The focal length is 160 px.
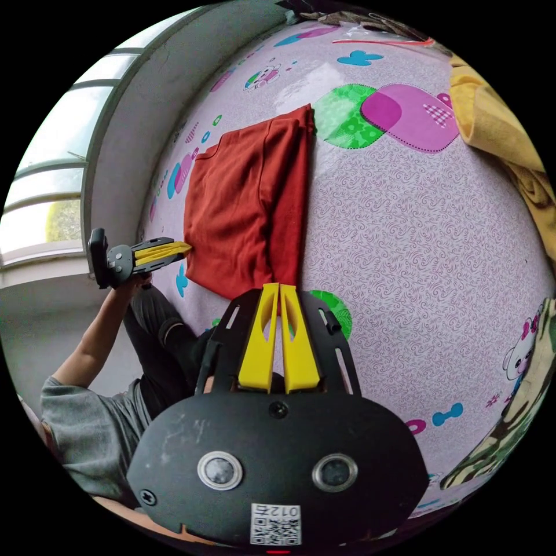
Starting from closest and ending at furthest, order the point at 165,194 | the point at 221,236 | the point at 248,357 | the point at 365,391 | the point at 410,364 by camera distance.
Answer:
the point at 248,357, the point at 410,364, the point at 365,391, the point at 221,236, the point at 165,194

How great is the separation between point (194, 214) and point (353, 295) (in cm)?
30.4

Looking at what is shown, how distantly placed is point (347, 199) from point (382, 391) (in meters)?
0.220

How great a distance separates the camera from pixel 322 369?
0.062 m

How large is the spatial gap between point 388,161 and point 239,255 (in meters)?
0.221

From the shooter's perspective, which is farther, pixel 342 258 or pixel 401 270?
pixel 342 258

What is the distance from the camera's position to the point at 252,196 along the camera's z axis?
189mm

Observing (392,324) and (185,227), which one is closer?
(392,324)

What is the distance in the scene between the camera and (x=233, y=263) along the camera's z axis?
0.236 meters

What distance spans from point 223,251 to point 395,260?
233 millimetres

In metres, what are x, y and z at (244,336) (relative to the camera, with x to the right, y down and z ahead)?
(-0.017, 0.026, 0.076)

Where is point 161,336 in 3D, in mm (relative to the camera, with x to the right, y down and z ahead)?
(-300, 138, 338)

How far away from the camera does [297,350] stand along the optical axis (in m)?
0.070

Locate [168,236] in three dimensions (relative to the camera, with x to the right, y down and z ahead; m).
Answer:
(-0.372, -0.156, 0.456)

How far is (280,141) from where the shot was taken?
15.5 cm

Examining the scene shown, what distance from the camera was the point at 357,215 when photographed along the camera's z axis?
5.77 inches

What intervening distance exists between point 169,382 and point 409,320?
1.564ft

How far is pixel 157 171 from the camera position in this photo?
60.2cm

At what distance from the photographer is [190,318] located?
388mm

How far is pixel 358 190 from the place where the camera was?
14.1 cm

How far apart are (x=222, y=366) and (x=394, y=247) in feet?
0.545

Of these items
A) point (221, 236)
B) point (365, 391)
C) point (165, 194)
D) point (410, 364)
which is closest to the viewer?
point (410, 364)

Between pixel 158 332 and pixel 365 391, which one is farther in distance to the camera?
pixel 158 332
